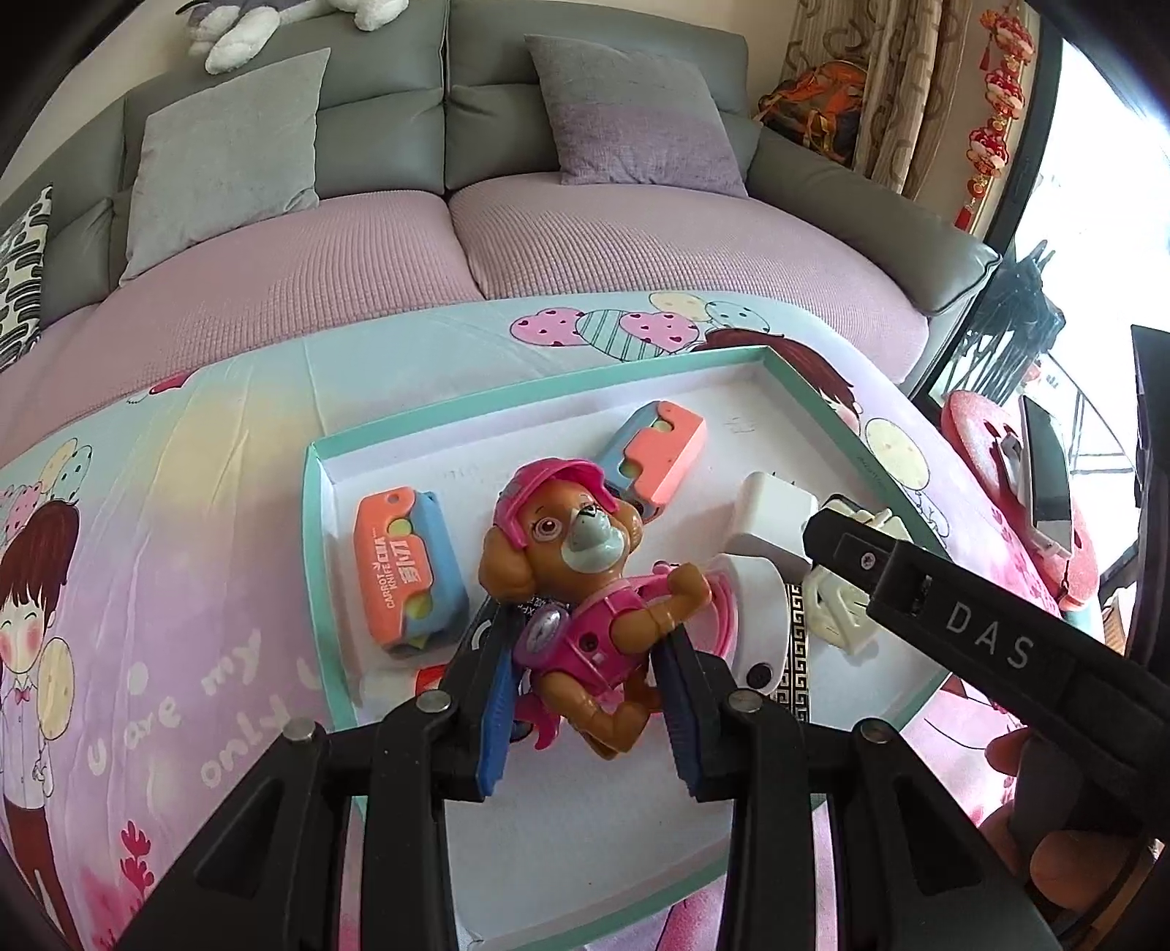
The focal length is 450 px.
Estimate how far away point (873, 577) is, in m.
0.111
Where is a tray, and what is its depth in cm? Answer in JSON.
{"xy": [578, 846], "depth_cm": 13.1}
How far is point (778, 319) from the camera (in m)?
0.372
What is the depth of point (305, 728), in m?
0.066
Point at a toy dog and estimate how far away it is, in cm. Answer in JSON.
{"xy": [558, 540], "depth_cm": 11.2}
